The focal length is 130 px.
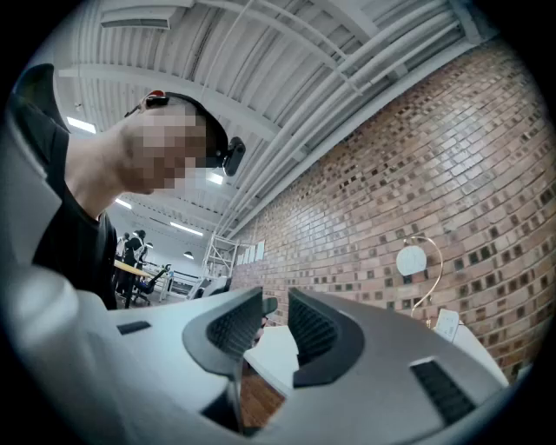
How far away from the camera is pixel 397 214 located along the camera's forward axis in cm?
59.8

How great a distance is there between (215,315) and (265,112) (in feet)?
7.085

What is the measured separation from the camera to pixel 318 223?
1.141 metres

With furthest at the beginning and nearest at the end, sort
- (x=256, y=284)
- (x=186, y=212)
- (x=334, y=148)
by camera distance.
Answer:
(x=186, y=212), (x=256, y=284), (x=334, y=148)

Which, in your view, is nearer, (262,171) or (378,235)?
(378,235)

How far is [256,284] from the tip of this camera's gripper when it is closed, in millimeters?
1790

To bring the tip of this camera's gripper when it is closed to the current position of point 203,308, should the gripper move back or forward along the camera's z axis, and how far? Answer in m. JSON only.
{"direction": "back", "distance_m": 0.046}

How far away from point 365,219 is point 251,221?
2.385 m

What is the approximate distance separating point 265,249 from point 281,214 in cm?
53.9

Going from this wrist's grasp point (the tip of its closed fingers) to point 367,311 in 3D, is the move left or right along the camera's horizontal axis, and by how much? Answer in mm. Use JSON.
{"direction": "right", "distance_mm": 58}

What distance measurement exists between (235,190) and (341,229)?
8.579ft

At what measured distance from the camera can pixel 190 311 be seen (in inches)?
2.13

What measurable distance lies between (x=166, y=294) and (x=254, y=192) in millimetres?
4386

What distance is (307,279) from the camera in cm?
101.8

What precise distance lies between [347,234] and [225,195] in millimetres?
2664

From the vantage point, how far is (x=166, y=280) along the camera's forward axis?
9.751 ft

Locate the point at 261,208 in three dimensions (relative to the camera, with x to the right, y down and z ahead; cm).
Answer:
(-31.2, -26.5, 255.7)

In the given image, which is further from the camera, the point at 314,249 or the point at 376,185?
the point at 314,249

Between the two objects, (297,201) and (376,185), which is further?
(297,201)

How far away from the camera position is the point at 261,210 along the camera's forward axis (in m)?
2.518

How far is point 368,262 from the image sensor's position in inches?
26.05

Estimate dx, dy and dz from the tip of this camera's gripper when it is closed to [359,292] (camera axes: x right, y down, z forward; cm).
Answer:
(48.3, 36.2, 53.5)

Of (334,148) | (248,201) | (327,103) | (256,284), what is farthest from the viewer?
(248,201)

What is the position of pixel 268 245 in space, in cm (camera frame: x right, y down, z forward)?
(-13.6, 33.2, 180.0)

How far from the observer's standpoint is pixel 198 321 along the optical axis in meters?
0.048

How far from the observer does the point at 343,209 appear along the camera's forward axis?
0.958 metres

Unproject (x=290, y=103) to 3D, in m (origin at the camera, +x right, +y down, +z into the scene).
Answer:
(0.170, -1.562, 1.390)
